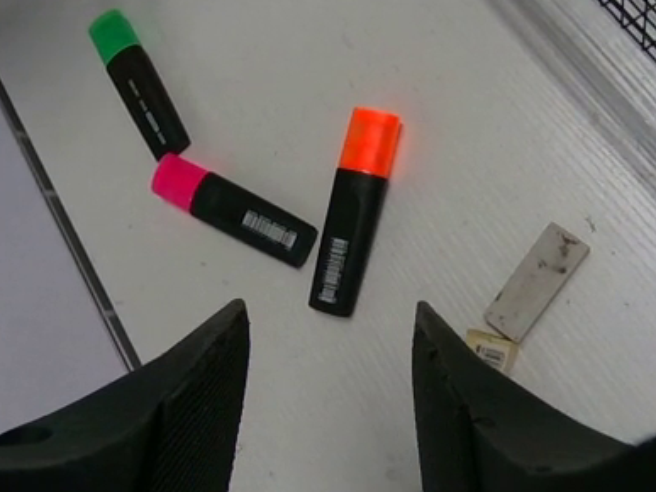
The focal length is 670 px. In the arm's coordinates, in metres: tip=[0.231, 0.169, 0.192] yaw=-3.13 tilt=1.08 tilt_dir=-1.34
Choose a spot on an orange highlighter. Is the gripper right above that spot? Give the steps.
Orange highlighter: at (360, 189)
Going straight down, the gripper lands at: (488, 332)
Gap right in the picture ≈ -0.060 m
Gap up in the picture ≈ 0.071 m
Picture right, in the arm's axes = (cos(yaw), sin(yaw)) = (cos(-3.13), sin(-3.13)) = (-1.000, -0.012)
Picture up, in the arm's axes = (-sin(yaw), cos(yaw)) = (0.012, -1.000)
Move = gap right × picture right + gap up × picture up = -0.060 × (-1.000, -0.012) + 0.071 × (0.012, -1.000) = (0.061, -0.070) m
New position = tip + move = (0.231, 0.169) + (0.061, -0.070) = (0.292, 0.099) m
Length of the move = √(0.061² + (-0.070)²) = 0.093 m
Lined up (within 0.02 m)? 0.093 ≥ 0.02, so no
